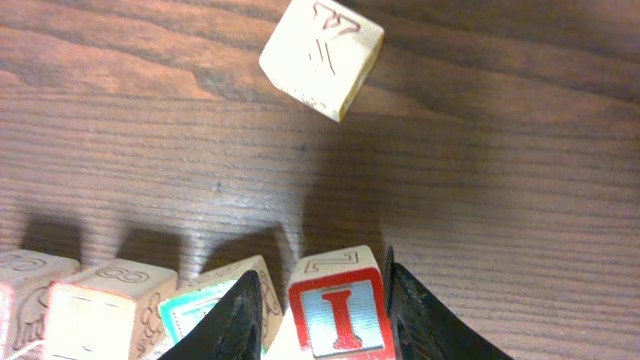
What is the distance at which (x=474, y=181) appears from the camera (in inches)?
5.00

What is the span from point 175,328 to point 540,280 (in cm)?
13.5

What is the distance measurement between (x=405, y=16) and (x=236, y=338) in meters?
0.13

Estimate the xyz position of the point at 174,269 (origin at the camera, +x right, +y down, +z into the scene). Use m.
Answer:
(-0.060, 0.038, 0.136)

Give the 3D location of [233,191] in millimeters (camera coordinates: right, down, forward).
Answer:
(-34, 5, 134)

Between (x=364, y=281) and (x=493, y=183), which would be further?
(x=493, y=183)

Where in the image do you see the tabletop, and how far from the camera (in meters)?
[480,150], 0.127 meters

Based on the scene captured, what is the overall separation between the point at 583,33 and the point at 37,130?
22.8 cm

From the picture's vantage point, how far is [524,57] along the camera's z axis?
0.12 meters

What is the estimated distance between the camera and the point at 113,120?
138 millimetres

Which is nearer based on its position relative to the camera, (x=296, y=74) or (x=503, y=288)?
(x=296, y=74)

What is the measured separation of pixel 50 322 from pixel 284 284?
3.16 inches

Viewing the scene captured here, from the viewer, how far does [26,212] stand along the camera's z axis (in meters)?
0.14

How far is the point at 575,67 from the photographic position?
0.12 metres

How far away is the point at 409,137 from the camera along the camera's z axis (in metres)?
0.13

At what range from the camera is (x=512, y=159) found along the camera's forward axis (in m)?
0.13

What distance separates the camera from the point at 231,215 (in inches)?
5.29
